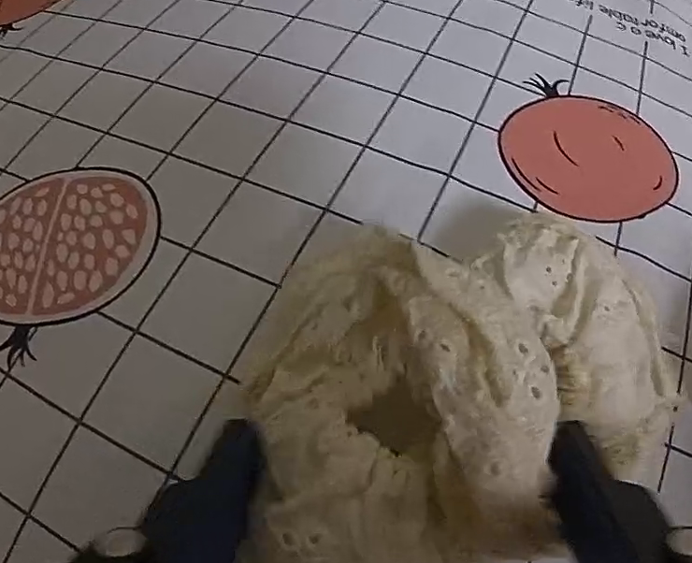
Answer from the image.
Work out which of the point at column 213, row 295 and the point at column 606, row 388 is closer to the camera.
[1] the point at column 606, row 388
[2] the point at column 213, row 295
[1]

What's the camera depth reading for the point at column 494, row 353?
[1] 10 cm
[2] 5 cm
[1]

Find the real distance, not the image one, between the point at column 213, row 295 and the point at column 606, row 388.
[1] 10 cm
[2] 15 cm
[1]

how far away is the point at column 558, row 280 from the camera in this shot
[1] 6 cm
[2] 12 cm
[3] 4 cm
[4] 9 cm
[2]

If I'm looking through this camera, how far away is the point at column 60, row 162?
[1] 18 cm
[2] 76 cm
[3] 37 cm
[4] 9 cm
[1]

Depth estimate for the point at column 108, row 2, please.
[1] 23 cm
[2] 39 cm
[1]

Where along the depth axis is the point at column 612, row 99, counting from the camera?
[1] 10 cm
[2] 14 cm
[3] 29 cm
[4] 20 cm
[4]

